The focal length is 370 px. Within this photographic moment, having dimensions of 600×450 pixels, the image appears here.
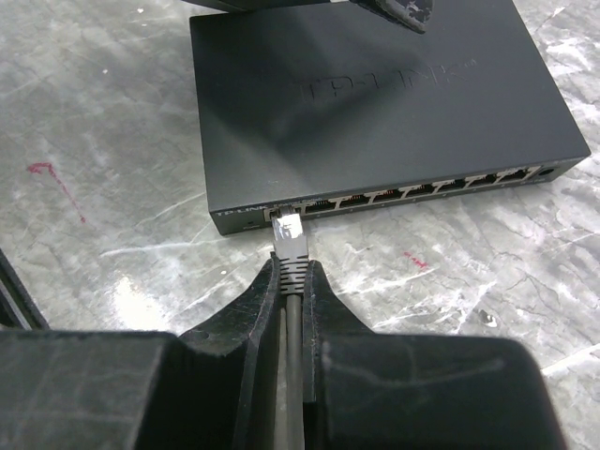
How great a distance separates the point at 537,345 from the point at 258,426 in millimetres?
130

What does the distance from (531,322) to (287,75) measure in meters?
0.15

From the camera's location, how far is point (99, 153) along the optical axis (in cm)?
17.0

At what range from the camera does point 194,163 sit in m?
0.17

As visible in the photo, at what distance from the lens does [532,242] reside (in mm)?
164

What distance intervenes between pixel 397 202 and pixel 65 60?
184 millimetres

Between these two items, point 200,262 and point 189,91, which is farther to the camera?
point 189,91

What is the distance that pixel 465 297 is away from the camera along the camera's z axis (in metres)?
0.15

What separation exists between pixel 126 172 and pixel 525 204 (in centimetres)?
18.5

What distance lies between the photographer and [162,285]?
150 mm

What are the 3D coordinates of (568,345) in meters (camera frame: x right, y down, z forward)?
(0.107, 0.050, 0.149)

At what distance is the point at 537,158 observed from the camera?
153mm

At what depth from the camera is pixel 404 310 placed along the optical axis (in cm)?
15.1

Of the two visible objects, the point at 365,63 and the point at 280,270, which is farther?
the point at 365,63

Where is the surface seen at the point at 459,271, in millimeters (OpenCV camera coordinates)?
(66, 21, 158)

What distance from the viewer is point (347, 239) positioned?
0.527ft

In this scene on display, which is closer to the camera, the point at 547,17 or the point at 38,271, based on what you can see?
the point at 38,271

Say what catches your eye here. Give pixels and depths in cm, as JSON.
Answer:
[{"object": "plug", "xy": [289, 228], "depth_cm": 14.8}]
